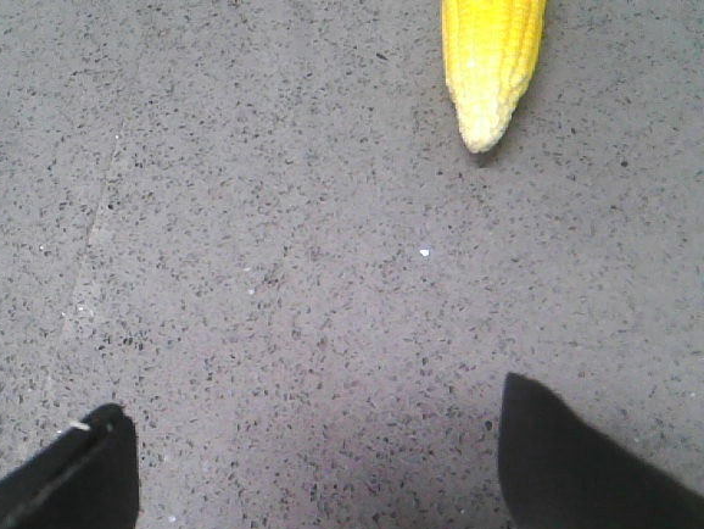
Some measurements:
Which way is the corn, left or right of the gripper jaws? right
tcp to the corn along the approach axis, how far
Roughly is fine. about 19cm
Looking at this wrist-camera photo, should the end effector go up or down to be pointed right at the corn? up
